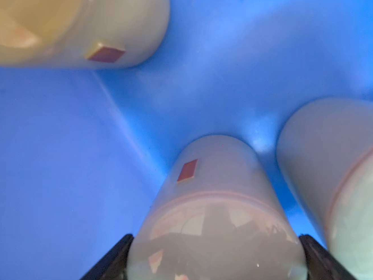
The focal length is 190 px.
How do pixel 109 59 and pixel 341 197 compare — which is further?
pixel 109 59

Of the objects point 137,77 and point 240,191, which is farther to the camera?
point 137,77

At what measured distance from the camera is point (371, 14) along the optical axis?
0.11 m

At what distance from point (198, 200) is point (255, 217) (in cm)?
2.4

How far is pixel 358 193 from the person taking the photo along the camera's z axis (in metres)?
0.06

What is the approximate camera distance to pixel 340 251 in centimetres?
7.0

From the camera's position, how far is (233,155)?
0.12m

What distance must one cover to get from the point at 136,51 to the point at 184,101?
51 mm

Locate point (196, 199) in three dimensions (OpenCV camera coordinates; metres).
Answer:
(0.005, 0.023, 0.079)

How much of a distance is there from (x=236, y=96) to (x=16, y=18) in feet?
0.39

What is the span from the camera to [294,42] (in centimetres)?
12.4

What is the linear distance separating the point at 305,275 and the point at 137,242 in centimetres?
7.2

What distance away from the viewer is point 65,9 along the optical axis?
0.06 m

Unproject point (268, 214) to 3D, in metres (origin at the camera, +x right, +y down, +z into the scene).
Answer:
(0.033, 0.028, 0.072)

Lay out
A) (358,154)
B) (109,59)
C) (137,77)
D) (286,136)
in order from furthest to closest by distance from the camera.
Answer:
(137,77) → (286,136) → (109,59) → (358,154)

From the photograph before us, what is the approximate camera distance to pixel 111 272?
0.267 ft

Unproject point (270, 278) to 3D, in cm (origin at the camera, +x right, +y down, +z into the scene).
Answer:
(3.3, 5.0, 6.9)

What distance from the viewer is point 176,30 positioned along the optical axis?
0.14 metres

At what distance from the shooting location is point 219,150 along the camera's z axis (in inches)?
4.77

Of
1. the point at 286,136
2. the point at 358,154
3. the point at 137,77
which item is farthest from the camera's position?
the point at 137,77

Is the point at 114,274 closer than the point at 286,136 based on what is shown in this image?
Yes

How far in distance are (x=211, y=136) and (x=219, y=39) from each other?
0.07m

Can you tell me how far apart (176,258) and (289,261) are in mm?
44
